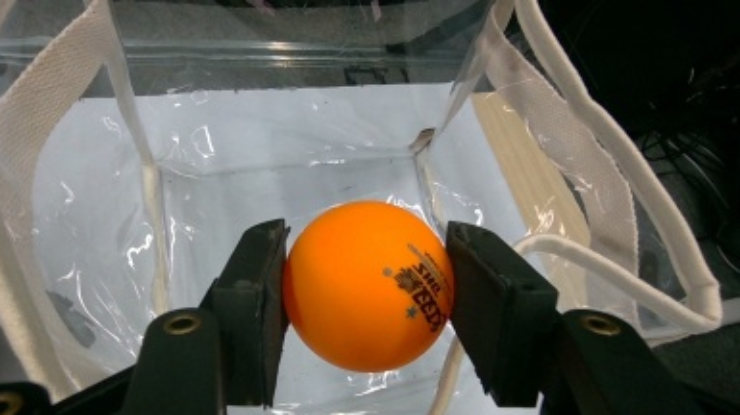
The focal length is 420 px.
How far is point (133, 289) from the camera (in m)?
0.293
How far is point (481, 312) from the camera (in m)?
0.080
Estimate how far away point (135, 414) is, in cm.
5.1
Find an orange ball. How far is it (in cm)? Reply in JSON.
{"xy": [368, 285], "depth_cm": 8.3}
